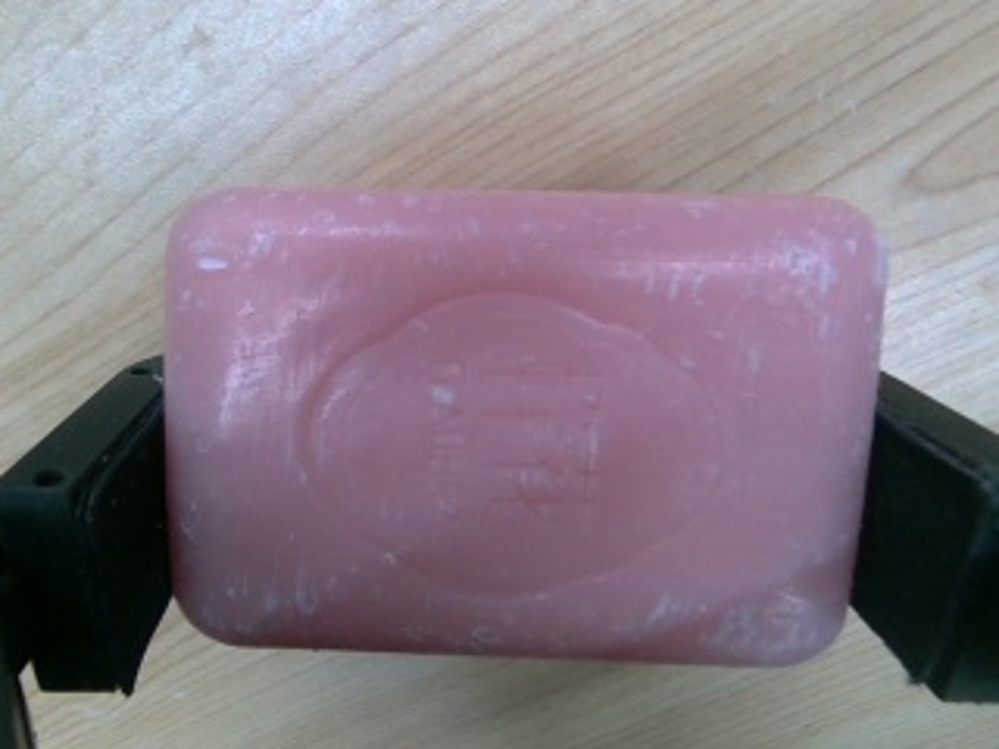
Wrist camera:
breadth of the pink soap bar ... 5 cm
